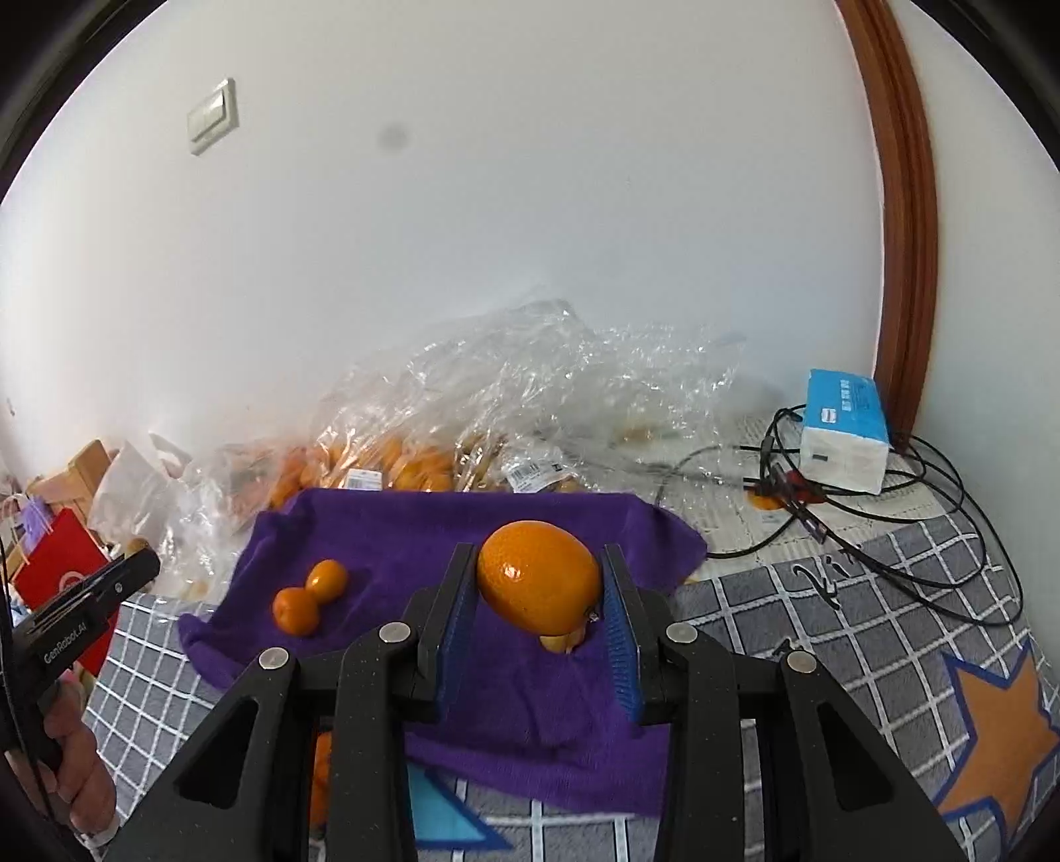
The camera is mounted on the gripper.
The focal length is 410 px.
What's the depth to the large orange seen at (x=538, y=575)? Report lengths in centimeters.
about 10 centimeters

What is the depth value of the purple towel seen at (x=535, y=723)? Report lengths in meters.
about 0.20 meters

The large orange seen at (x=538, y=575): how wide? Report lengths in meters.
about 0.03 meters

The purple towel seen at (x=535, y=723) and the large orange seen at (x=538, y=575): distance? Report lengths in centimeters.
about 16 centimeters

